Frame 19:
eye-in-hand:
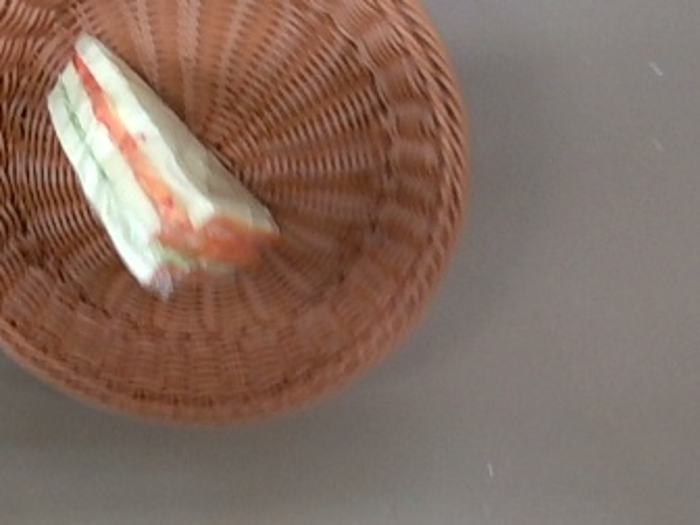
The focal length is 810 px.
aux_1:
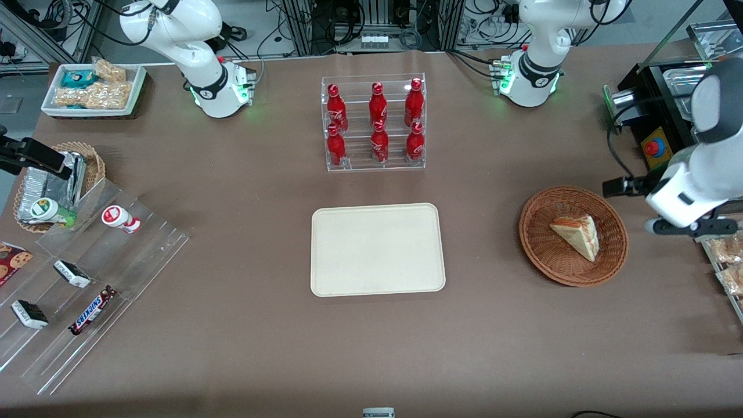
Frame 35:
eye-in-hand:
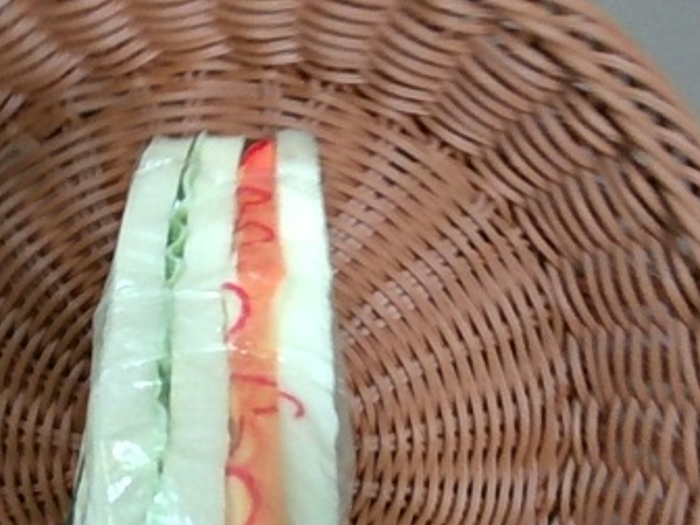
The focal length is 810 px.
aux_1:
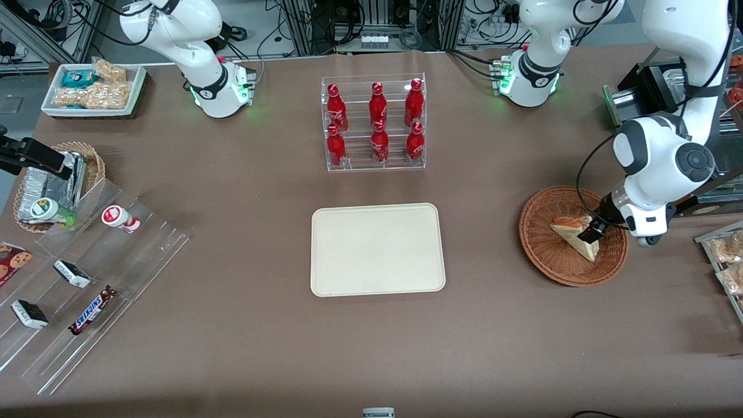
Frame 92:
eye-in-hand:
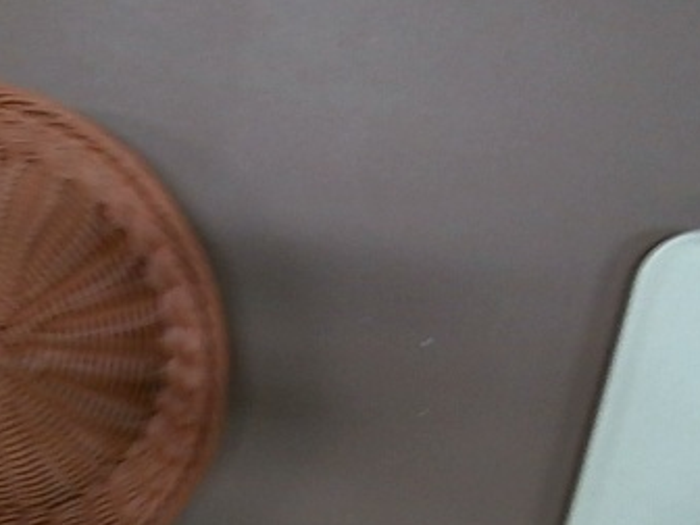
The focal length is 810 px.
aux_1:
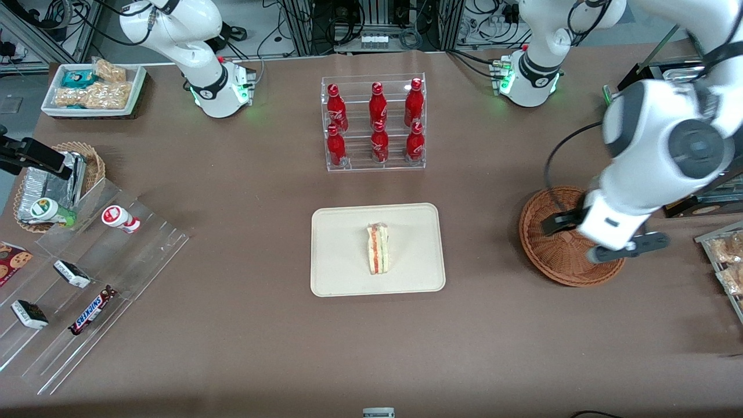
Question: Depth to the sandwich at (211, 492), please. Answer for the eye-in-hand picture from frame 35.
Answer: 14.6 cm

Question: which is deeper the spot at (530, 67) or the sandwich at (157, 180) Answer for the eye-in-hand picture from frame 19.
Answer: The spot at (530, 67)

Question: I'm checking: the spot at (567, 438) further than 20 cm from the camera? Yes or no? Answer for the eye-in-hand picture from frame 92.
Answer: Yes

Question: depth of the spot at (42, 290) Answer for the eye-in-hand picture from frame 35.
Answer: 22.5 cm

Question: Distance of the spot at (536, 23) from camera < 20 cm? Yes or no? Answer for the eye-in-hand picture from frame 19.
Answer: No

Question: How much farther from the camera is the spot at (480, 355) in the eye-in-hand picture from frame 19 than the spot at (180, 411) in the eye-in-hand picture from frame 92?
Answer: 10.0 cm

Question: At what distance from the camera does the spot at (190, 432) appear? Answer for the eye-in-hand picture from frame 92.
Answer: 42.6 cm

